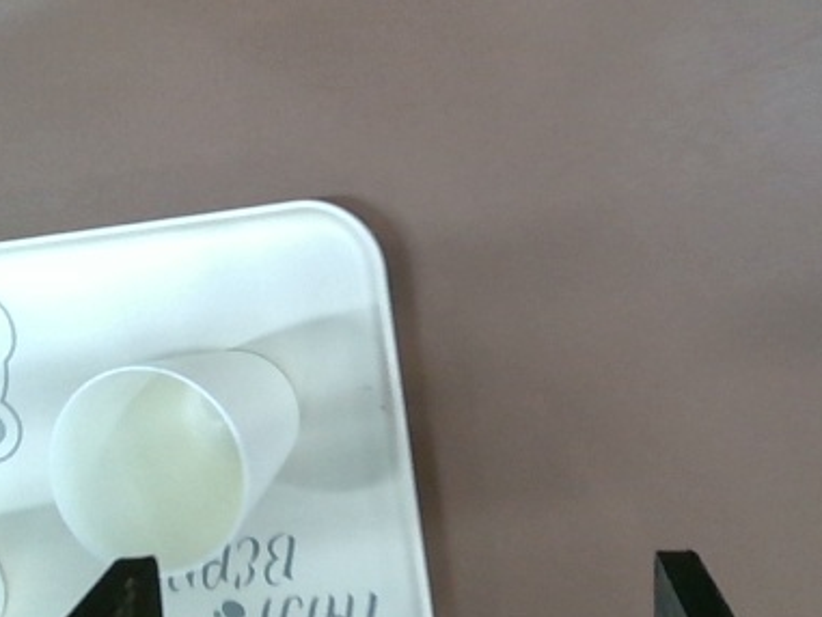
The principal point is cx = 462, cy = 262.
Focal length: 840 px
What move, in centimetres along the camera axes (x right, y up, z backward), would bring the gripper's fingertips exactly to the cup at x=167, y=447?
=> (-11.7, -2.0, -19.7)
